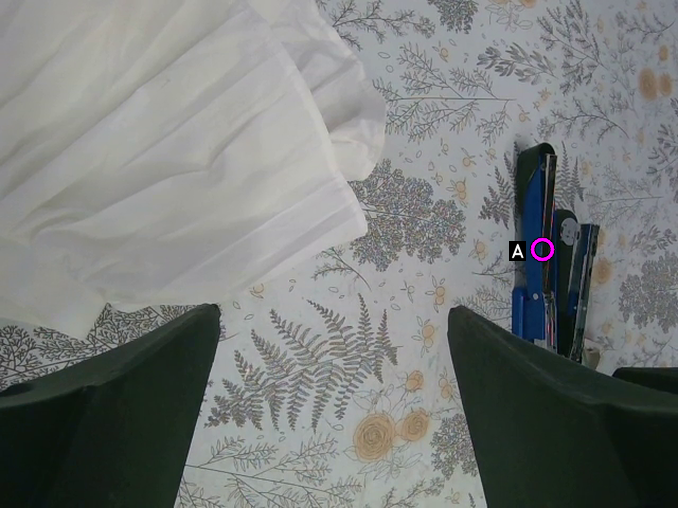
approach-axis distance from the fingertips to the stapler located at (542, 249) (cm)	17.2
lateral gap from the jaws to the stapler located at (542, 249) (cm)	right: 19.3
